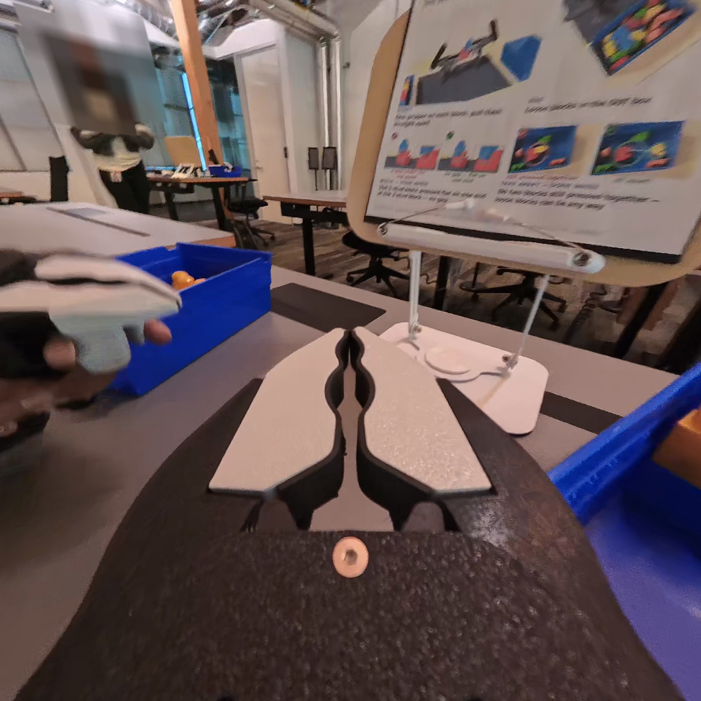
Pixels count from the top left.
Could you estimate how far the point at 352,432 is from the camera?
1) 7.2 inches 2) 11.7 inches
2
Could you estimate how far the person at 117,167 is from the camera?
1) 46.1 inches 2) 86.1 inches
2
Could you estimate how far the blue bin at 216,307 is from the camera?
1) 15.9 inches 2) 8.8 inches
1
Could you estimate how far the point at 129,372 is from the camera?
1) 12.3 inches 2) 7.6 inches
1
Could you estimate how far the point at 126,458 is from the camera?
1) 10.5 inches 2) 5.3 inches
1
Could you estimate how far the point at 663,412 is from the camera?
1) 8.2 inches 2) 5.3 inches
1
